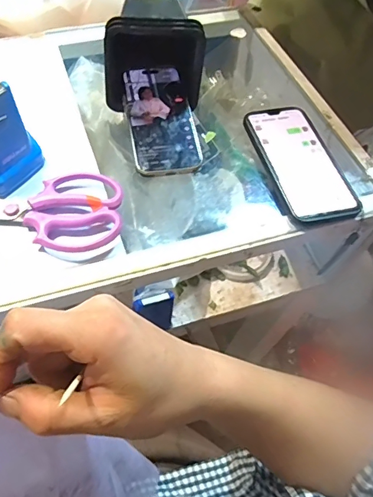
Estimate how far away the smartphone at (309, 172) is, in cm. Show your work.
Edge pixels: (264, 110), (331, 220)
Real size across the view ≈ 14.1 cm
Size in pixels = √((331 - 264)² + (220 - 110)²) = 129 px
Focal length ≈ 430 px
Distance = focal length · real size / size in pixels = 430 · 14.1 / 129 = 47.0 cm
